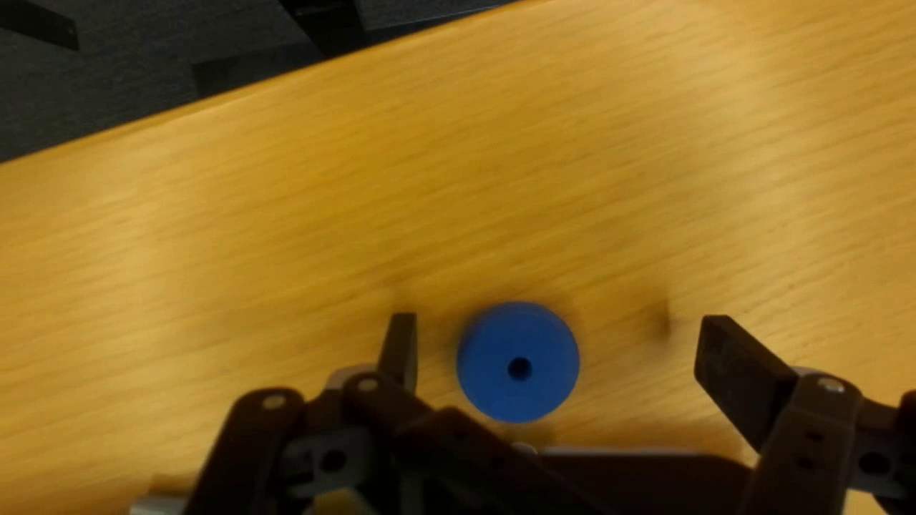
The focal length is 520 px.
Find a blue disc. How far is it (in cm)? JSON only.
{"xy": [494, 358], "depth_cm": 16.1}
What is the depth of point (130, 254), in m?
0.15
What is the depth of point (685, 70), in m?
0.16
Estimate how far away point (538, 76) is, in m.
0.15
